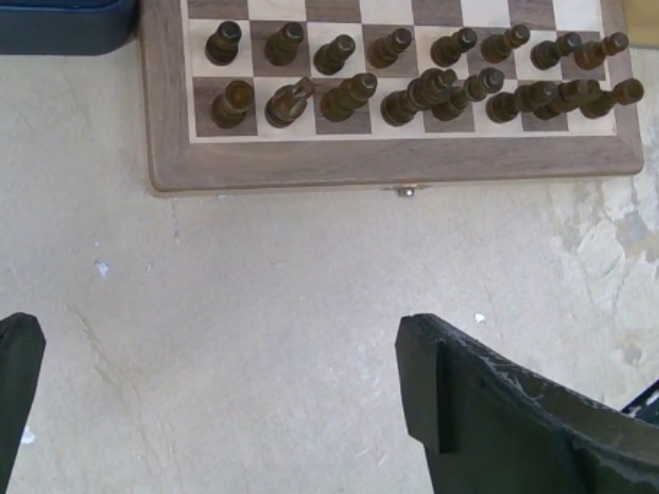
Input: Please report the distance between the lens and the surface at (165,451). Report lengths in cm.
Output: about 30.4 cm
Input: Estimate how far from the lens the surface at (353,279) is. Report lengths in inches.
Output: about 13.6 in
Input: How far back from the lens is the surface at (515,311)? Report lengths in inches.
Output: about 14.9 in
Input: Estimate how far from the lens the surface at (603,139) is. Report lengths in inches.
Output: about 14.9 in
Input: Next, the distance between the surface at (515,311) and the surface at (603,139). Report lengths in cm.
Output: about 11.3 cm
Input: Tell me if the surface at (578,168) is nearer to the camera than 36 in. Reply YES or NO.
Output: YES
